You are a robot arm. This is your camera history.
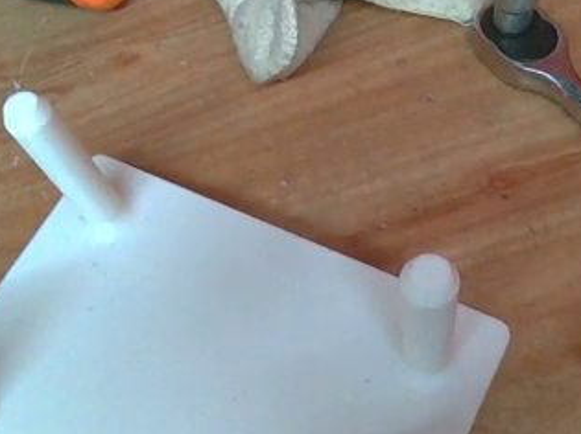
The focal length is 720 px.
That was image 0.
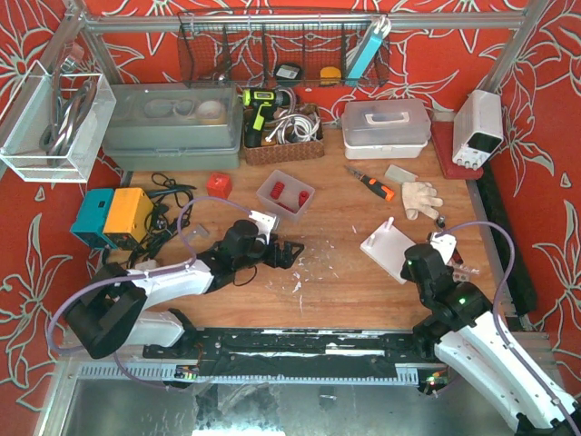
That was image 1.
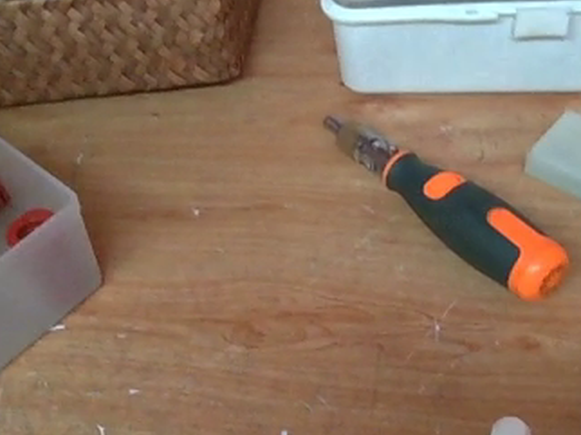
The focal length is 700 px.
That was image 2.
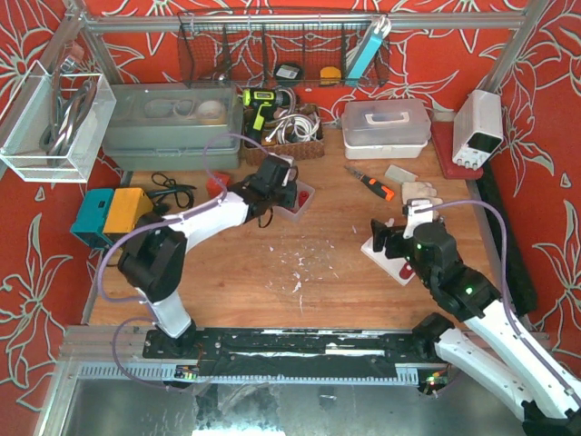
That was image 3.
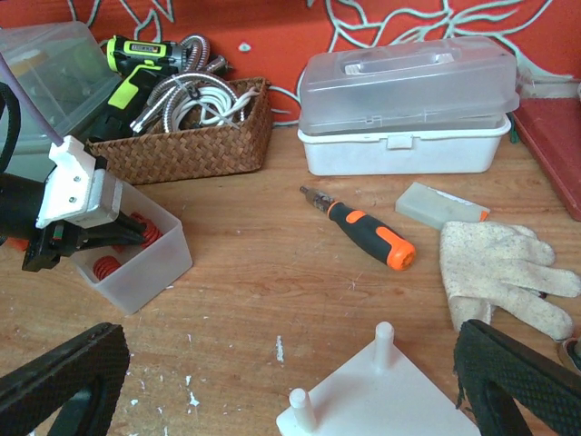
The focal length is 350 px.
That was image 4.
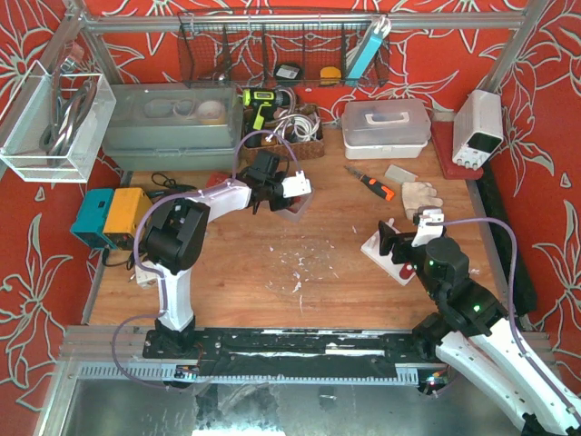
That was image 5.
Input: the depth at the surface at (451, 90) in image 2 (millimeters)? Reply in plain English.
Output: Maybe 485 millimeters.
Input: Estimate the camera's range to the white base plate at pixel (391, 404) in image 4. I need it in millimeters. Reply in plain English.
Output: About 277 millimeters.
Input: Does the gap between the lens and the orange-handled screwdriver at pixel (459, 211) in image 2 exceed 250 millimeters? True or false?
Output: true
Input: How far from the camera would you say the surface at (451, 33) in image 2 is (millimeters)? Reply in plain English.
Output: I'd say 445 millimeters.
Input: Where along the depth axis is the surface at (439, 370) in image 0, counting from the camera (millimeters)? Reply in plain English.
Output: The depth is 204 millimeters.
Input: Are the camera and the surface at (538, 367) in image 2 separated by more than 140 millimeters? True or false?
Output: true
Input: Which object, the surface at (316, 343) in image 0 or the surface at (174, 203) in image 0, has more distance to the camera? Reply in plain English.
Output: The surface at (174, 203) in image 0 is deeper.
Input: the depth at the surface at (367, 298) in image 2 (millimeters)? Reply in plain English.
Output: Close to 385 millimeters.
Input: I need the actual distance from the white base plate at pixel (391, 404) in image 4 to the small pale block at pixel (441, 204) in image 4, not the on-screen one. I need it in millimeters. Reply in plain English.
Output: It comes to 241 millimeters.
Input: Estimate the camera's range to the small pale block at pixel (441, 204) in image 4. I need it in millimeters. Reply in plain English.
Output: Approximately 423 millimeters.
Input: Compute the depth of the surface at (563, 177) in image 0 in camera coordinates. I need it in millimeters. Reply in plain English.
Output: 248 millimeters, roughly.
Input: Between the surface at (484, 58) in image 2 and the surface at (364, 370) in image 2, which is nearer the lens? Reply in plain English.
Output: The closer one is the surface at (364, 370) in image 2.
